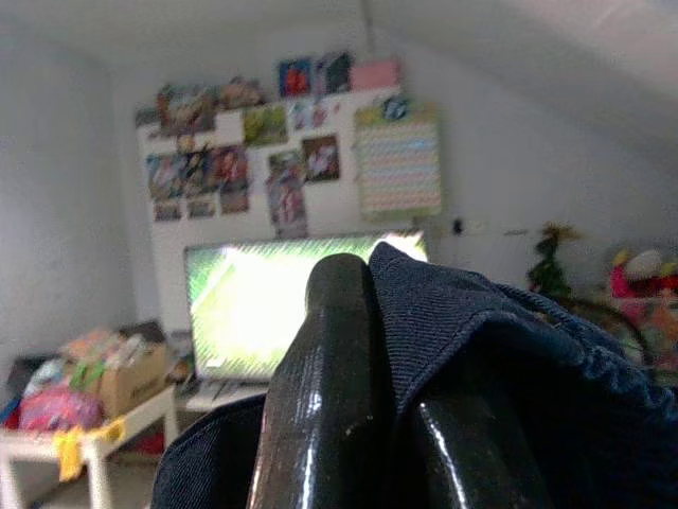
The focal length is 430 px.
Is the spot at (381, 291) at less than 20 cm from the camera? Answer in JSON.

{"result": true}

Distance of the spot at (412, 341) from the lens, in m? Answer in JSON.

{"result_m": 0.061}

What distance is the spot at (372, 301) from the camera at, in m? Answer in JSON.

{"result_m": 0.076}

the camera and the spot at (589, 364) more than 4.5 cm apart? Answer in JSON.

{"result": true}

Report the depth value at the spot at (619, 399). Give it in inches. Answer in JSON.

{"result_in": 2.6}

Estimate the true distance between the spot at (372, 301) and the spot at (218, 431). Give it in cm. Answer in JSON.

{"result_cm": 4.7}

